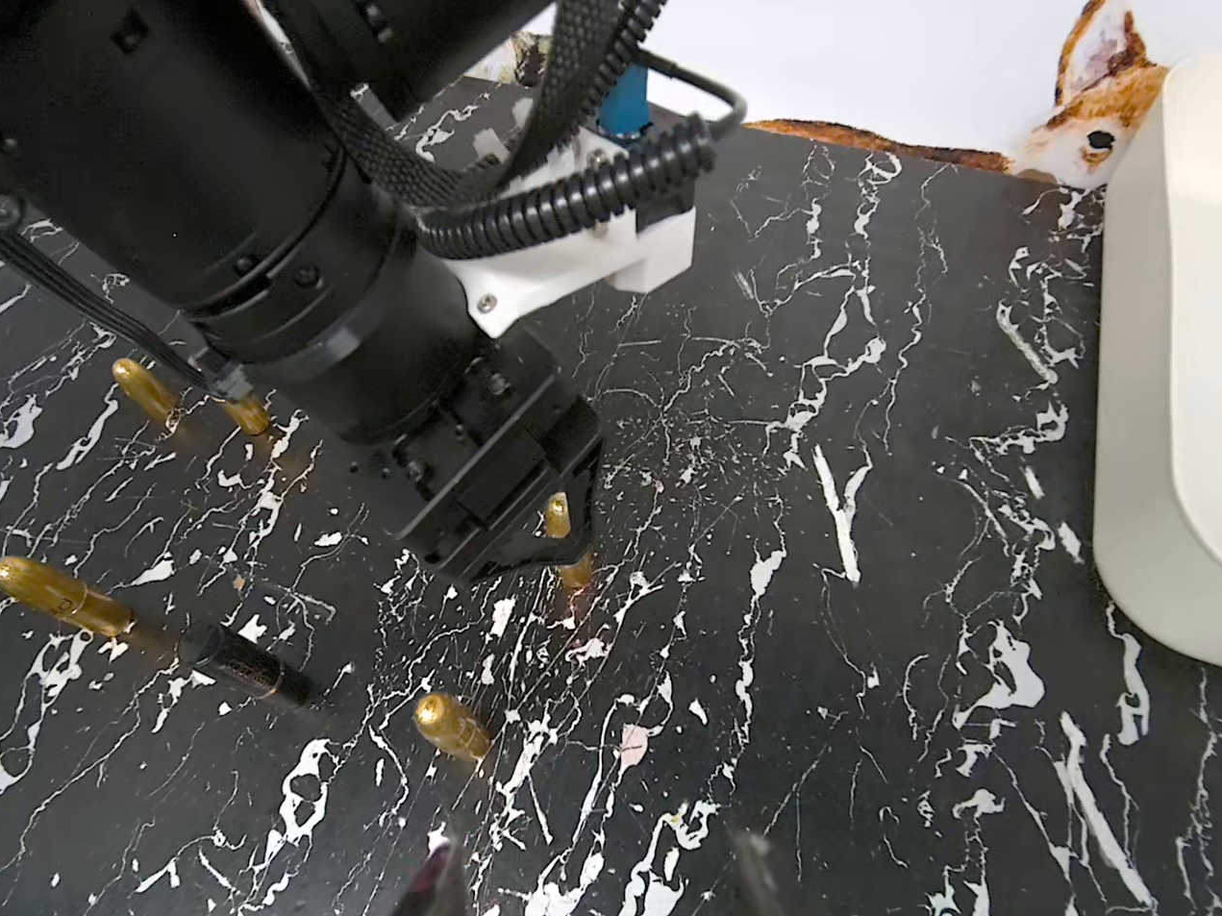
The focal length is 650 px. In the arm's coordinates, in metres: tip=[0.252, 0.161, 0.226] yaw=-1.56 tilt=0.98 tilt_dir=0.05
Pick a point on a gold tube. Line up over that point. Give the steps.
Gold tube: at (39, 585)
Spot straight below the gripper: (642, 893)
Offset right in the picture ≈ -0.279 m
Offset up in the picture ≈ 0.116 m
Picture right, in the arm's axes = (cos(yaw), sin(yaw)) = (cos(-1.56), sin(-1.56)) = (0.011, -1.000)
Picture up, in the arm's axes = (-sin(yaw), cos(yaw)) = (1.000, 0.011)
Move = offset right × picture right + offset up × picture up = -0.279 × (0.011, -1.000) + 0.116 × (1.000, 0.011) = (0.113, 0.280) m
New position = tip + move = (0.252, 0.161) + (0.113, 0.280) = (0.365, 0.441) m
Length of the move = √(0.113² + 0.280²) = 0.302 m
Lined up already (within 0.02 m)? 0.302 ≥ 0.02, so no
